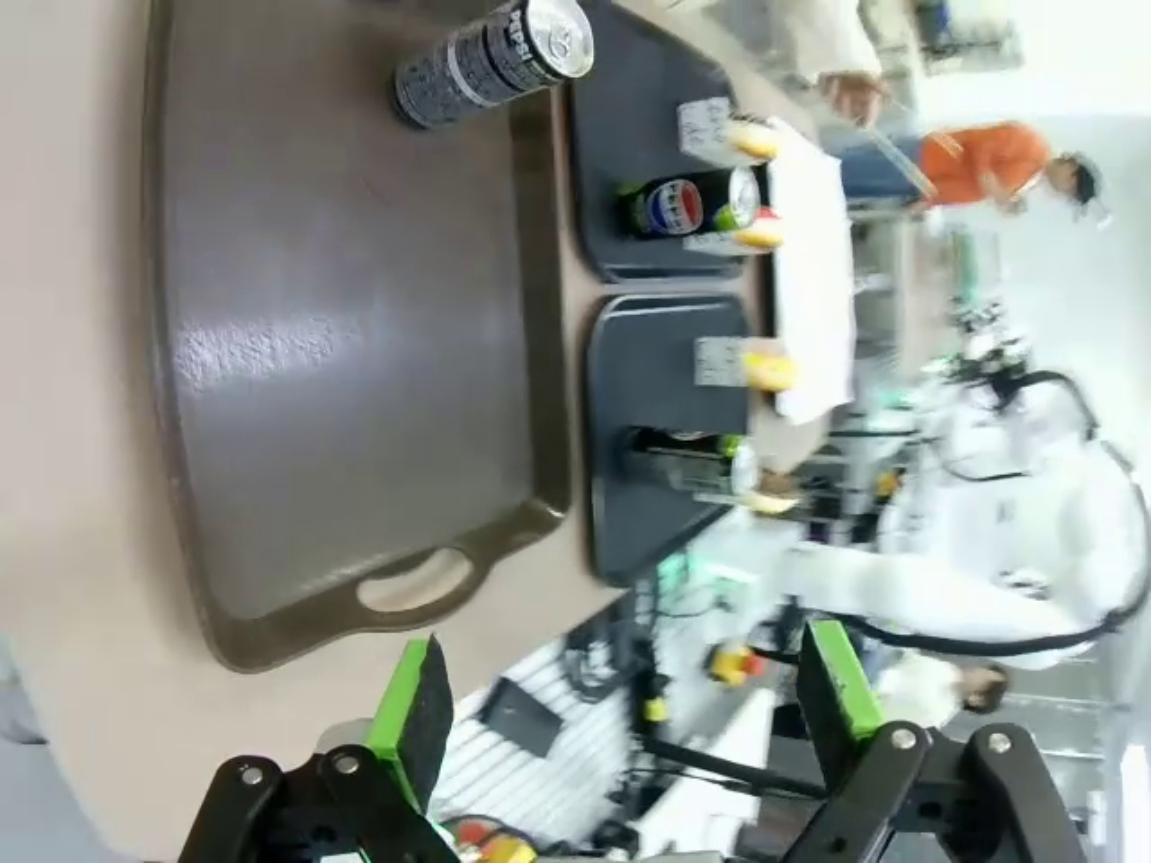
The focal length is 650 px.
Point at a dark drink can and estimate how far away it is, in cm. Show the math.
Pixel: (696, 462)
Endpoints: (623, 456), (758, 468)
Size in the image = √((758 - 623)² + (468 - 456)²) = 136 px
True size ≈ 12.0 cm
Depth = focal length · true size / size in the image = 650 · 12.0 / 136 = 57.4 cm
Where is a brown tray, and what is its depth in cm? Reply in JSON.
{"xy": [356, 313], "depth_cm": 34.4}
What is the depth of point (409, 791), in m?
0.10
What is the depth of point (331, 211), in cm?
32.3
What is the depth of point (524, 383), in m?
0.46
